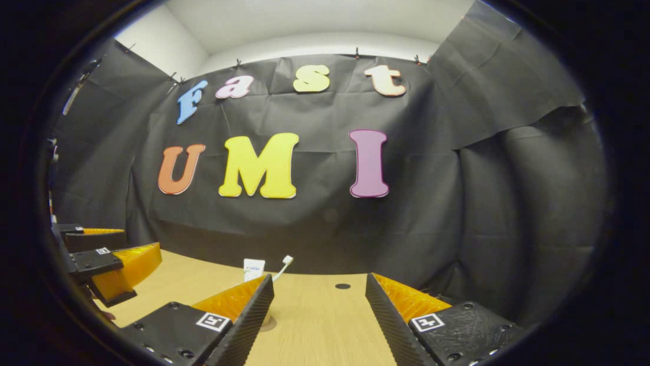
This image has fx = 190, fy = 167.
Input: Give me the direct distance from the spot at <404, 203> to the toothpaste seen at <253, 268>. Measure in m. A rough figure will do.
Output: 0.65 m
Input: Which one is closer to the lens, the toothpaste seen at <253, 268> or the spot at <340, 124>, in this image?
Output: The toothpaste seen at <253, 268>
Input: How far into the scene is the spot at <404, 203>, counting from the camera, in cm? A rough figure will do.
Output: 76 cm
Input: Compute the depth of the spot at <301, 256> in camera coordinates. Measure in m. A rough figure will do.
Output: 0.75 m
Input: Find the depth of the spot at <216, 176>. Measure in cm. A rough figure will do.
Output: 85 cm
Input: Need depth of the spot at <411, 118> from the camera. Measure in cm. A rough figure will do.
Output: 85 cm
